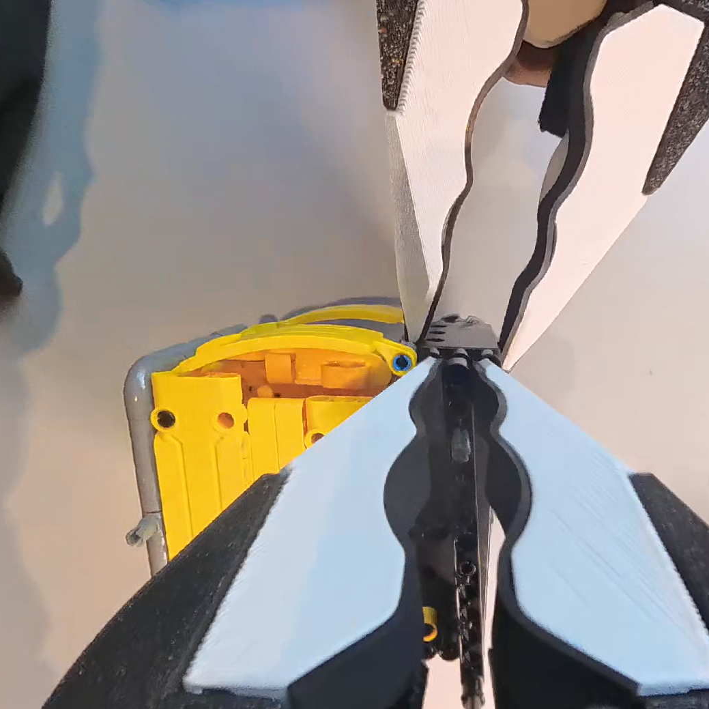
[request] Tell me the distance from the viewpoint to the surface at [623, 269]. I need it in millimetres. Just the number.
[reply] 269
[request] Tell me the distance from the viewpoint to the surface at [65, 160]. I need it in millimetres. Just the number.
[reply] 272
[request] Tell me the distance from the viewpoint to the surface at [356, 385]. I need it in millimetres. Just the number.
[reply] 166
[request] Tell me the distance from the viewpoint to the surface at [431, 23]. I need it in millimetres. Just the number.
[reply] 142
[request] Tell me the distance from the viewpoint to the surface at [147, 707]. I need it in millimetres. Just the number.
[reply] 62
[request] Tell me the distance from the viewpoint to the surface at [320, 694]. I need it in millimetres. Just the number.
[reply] 61
